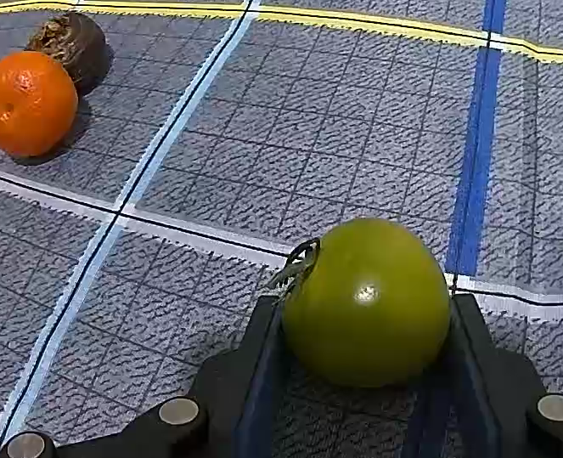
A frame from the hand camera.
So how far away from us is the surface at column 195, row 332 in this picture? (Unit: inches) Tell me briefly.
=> 5 inches from the camera.
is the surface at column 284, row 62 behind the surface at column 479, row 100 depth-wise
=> Yes
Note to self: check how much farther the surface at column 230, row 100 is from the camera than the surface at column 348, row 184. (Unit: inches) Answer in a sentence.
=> It's 1 inch farther away.
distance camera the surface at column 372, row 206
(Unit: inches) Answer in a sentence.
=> It's about 6 inches away.
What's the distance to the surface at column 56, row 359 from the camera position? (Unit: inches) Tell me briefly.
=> Close to 5 inches.
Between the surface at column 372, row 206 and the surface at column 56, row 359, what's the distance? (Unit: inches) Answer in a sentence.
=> My estimate is 4 inches.
